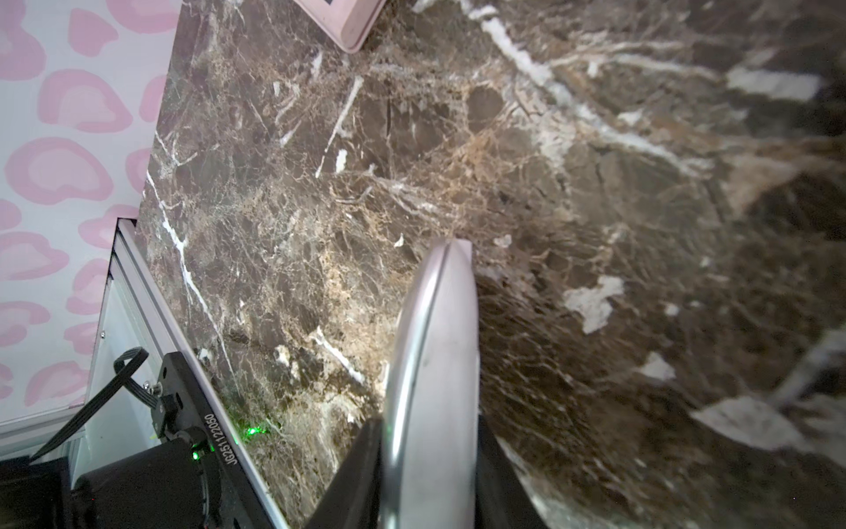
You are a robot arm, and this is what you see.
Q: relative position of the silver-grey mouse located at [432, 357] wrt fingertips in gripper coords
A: Right: 3 mm, then up: 37 mm, then back: 8 mm.
